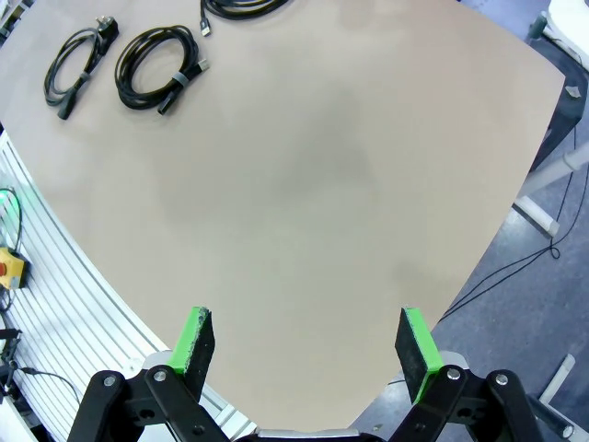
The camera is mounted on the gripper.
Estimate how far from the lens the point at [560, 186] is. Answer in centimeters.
It's roughly 108.8 cm from the lens.

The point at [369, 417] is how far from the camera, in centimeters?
It's 113.7 cm away.

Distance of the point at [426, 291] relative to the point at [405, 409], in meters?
Approximately 1.066 m.

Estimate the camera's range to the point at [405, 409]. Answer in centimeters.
The point at [405, 409] sits about 111.9 cm away.

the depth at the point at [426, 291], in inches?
The point at [426, 291] sits about 12.6 in away.

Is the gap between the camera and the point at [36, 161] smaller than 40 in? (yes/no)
Yes

